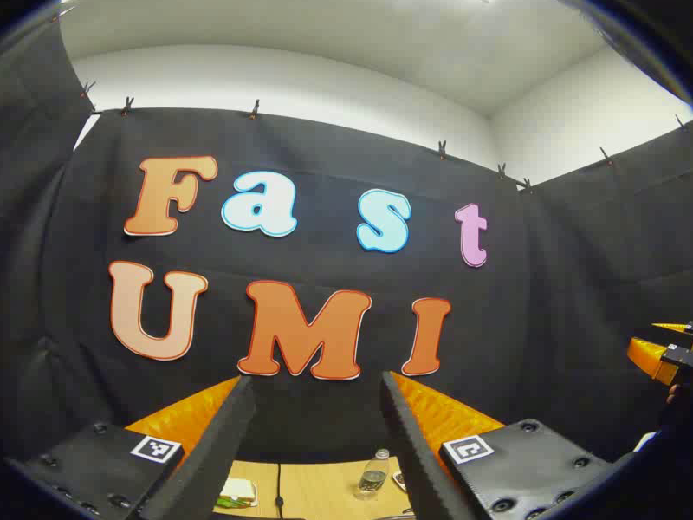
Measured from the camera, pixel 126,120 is 639 mm away.
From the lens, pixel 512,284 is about 1026 mm away.
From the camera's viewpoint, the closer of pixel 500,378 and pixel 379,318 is pixel 379,318.
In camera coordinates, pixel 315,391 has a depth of 690 mm.
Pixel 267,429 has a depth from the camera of 640 mm.
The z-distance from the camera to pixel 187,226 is 659 mm.
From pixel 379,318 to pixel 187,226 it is 618 mm.
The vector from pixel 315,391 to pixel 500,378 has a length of 757 mm.
